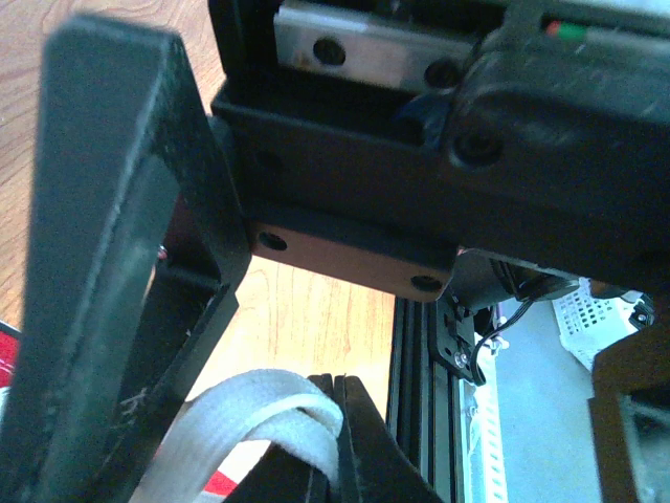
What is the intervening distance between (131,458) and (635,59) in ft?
0.308

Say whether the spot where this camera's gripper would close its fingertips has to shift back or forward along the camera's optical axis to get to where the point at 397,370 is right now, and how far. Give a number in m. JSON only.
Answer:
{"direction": "forward", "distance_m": 0.244}

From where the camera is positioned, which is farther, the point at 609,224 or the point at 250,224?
the point at 250,224

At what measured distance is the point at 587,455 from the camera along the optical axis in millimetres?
555

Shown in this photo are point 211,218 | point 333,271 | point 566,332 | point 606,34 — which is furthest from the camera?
point 566,332

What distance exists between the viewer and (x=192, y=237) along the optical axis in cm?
7.8

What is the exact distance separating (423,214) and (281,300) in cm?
20.2

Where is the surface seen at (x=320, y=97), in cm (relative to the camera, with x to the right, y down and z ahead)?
(-0.2, -2.9, 7.8)

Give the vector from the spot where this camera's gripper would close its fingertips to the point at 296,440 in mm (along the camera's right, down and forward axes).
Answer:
(-6, -4, -30)

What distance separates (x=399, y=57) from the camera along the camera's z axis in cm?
6.6

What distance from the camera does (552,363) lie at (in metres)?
0.605

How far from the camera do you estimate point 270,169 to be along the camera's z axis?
89 millimetres

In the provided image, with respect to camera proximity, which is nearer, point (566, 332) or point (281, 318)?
point (281, 318)

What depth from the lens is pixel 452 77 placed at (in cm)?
6.7

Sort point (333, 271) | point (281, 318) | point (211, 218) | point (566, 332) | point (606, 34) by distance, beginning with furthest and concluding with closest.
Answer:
point (566, 332)
point (281, 318)
point (333, 271)
point (211, 218)
point (606, 34)

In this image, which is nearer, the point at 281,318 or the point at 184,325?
the point at 184,325

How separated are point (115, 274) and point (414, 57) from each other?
0.179 feet

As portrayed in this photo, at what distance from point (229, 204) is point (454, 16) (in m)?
0.055

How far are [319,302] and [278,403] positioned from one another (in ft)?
0.769

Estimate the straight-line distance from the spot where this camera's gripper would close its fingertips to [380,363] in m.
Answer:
0.238

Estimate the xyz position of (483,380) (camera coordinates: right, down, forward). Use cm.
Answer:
(15.3, 12.8, 40.9)

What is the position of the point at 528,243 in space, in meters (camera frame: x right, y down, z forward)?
(0.041, -0.002, 0.085)

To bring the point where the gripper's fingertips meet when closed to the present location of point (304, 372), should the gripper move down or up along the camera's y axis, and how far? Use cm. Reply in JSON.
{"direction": "down", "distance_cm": 4.2}

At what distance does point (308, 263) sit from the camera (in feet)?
0.352

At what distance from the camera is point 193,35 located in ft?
1.081

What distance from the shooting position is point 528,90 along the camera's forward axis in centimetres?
5.0

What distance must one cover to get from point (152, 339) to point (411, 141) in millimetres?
63
